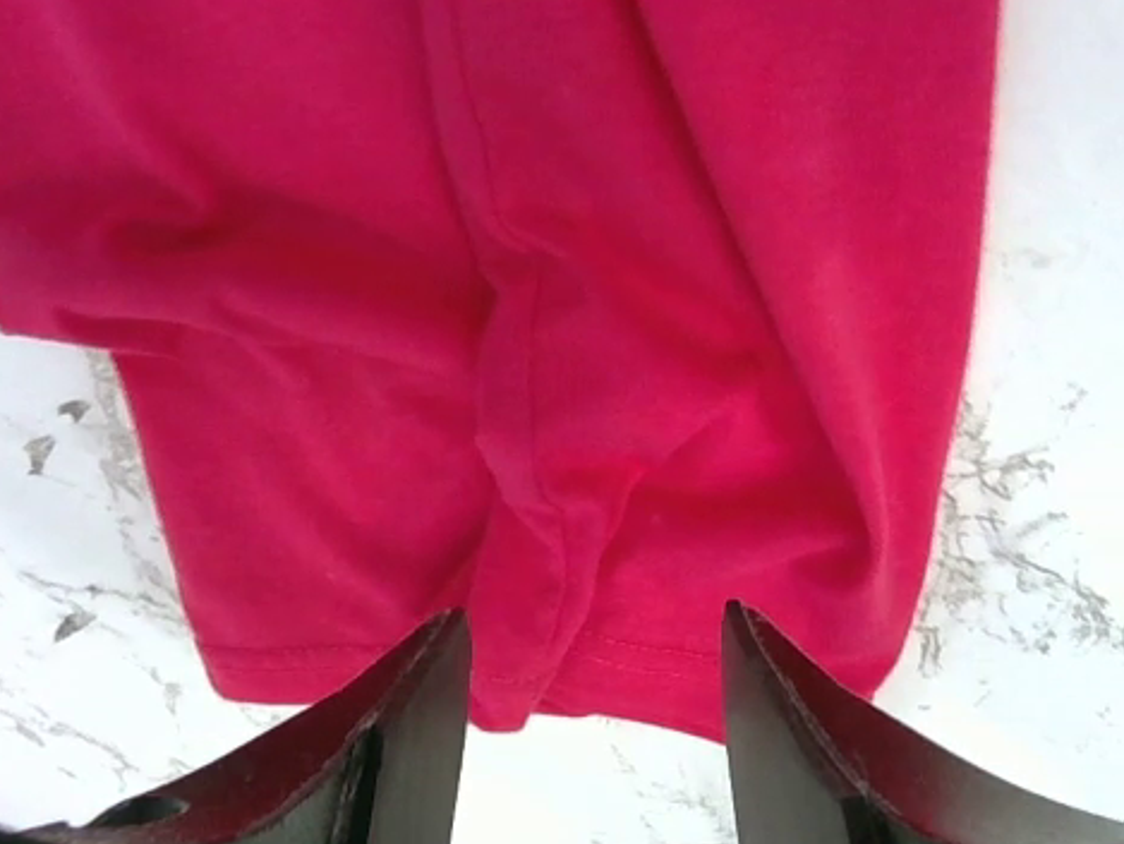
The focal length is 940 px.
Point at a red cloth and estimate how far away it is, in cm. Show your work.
Location: (521, 276)
Edge pixels: (25, 334), (967, 334)
Span in the image = 967 - 25 = 942 px
Actual span ≈ 20.0 cm
Depth = focal length × actual span / span in the image = 940 × 20.0 / 942 = 20.0 cm
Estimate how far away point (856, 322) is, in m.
0.180
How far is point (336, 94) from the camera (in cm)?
17.4
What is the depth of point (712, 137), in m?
0.164
